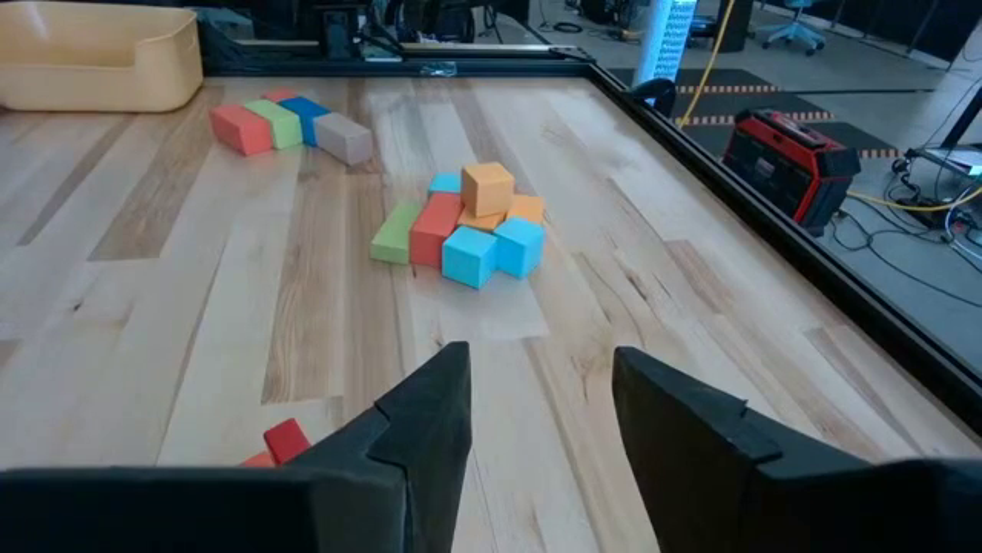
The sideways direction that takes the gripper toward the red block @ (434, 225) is left.
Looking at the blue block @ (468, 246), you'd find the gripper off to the right in this shot.
